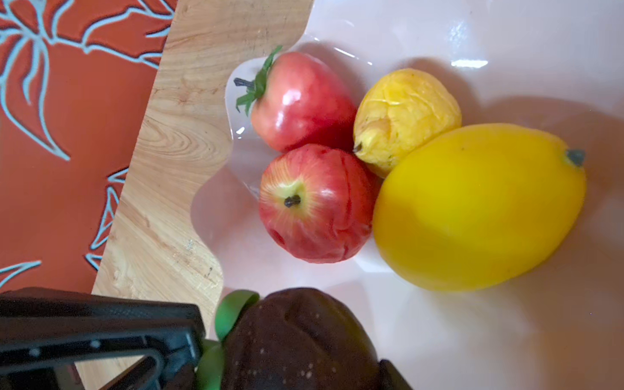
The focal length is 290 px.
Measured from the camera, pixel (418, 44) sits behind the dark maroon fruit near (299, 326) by 9.9 cm.
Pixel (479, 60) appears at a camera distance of 16.2 cm.
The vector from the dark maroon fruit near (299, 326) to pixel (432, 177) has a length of 7.7 cm.
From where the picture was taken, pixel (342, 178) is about 15.1 cm away.
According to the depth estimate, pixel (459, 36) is 16.7 cm from the camera.
